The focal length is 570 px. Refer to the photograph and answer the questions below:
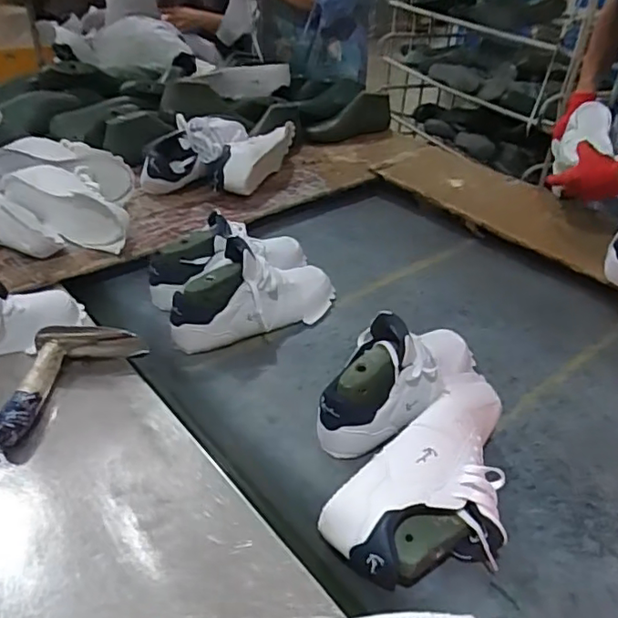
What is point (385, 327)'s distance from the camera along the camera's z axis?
71.1 centimetres

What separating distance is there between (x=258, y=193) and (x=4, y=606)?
0.91 metres

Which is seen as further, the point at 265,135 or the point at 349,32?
the point at 349,32

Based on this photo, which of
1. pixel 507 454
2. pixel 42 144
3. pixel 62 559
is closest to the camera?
pixel 62 559

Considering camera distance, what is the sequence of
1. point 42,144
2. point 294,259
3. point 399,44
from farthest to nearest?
point 399,44 > point 42,144 > point 294,259

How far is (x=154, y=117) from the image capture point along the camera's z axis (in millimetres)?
1337

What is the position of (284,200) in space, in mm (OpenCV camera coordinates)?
(-50, -224, 1188)

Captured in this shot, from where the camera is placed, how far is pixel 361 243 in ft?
3.71

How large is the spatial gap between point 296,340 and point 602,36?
99.5cm

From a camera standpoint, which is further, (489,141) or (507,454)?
(489,141)

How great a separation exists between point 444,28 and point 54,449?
2334 millimetres

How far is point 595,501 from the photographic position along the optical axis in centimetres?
63.8

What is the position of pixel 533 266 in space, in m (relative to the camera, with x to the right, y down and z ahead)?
(0.413, -0.078, 1.052)

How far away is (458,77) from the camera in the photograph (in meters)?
2.13

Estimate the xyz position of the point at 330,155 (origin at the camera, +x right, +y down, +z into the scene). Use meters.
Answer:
(0.051, -0.368, 1.371)

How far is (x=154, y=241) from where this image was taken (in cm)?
100.0

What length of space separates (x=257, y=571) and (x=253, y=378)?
0.31 m

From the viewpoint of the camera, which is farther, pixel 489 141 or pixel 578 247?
pixel 489 141

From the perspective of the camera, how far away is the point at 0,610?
1.587 ft

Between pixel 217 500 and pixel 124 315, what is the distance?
16.12 inches

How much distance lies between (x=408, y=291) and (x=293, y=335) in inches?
9.59

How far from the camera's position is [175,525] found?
56.1 cm

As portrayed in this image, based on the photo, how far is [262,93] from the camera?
1.52m
